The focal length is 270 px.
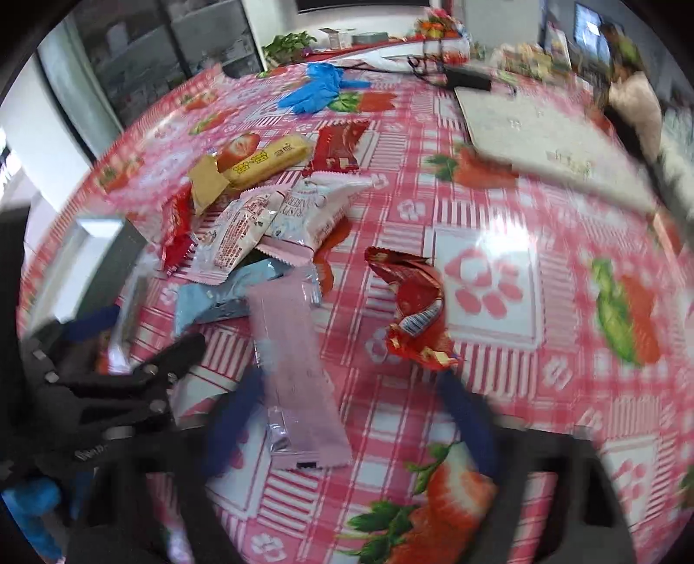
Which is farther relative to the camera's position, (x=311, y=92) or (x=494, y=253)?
(x=311, y=92)

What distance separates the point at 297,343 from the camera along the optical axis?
0.120 m

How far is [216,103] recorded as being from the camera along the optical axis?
0.337 meters

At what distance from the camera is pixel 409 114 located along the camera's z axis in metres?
0.215

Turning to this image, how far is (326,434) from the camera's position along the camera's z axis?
0.354 ft

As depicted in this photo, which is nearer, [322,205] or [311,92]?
[322,205]

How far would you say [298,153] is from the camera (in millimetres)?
189

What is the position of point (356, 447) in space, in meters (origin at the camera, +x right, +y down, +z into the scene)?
(0.003, 0.067, 0.105)

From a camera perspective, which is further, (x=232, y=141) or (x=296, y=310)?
(x=232, y=141)

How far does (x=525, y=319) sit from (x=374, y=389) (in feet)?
0.283

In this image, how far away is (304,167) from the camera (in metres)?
0.192

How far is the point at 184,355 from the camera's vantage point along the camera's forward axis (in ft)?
0.382

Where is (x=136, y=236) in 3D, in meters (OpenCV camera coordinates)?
(-0.204, -0.058, 0.191)

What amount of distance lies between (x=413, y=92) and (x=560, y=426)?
1.132ft

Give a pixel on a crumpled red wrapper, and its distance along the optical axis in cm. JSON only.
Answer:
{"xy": [417, 308], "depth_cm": 10.0}

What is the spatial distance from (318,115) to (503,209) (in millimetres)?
209

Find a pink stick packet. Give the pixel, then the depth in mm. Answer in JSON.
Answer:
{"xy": [299, 378], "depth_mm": 116}

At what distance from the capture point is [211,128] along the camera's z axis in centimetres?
27.5

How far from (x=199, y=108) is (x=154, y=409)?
51.9cm
